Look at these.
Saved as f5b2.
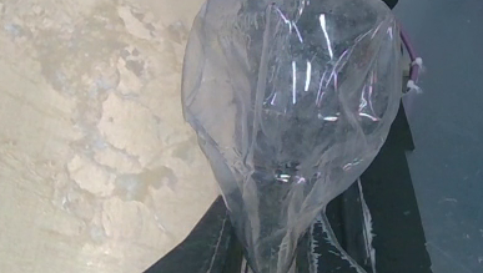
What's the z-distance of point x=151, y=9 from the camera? Looks like 555 mm.
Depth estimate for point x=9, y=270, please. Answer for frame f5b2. Depth: 373 mm.
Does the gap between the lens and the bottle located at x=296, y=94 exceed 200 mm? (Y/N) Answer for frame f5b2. N
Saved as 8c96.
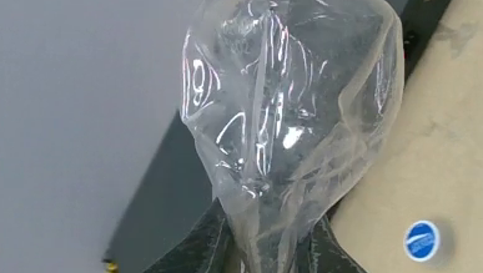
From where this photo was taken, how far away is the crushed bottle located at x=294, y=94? 107 mm, roughly.
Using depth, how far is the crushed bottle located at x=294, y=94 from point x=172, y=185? Around 538 mm, point to point.
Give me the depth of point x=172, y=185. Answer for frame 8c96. Close to 634 mm.
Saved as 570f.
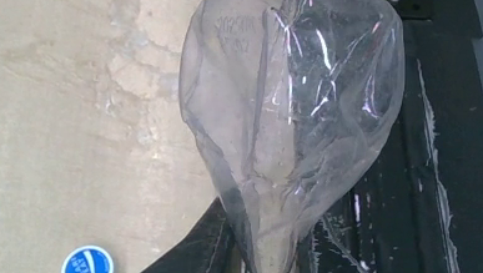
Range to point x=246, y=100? Estimated at 109 mm.
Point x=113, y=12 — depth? Point x=113, y=12 sits about 419 mm away.
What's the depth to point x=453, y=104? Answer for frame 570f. It's 402 mm away.
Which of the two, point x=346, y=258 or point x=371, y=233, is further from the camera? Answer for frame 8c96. Point x=371, y=233 is further away.
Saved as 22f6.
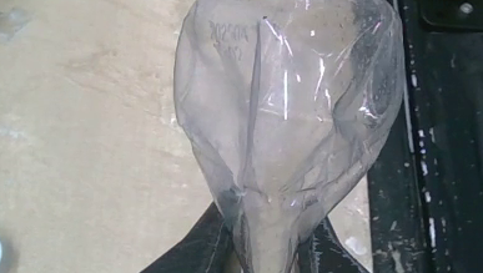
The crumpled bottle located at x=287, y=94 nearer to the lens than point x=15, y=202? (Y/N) Y
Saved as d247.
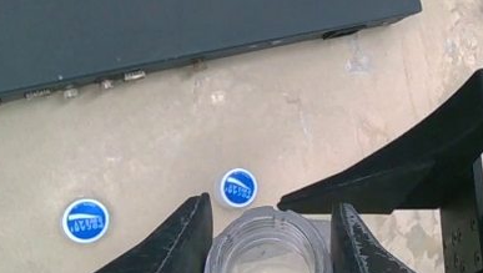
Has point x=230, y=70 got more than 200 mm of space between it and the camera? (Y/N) Y
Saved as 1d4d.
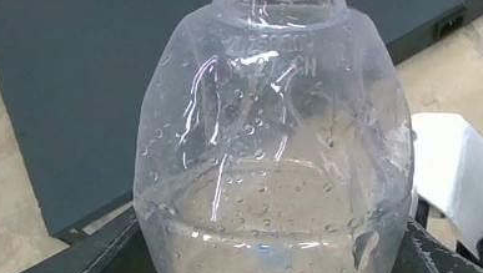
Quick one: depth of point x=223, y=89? It's 96 mm away.
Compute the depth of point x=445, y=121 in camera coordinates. 259 mm, roughly.
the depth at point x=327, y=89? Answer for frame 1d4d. I'd estimate 95 mm.
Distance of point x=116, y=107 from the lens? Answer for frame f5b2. About 469 mm from the camera.
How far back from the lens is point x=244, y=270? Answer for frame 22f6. Somewhere near 95 mm.
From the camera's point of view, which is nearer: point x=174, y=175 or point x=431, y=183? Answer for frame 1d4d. It looks like point x=174, y=175 is nearer.
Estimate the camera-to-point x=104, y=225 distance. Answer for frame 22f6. I'd say 336 mm.
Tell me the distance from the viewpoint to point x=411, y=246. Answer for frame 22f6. Close to 341 mm.
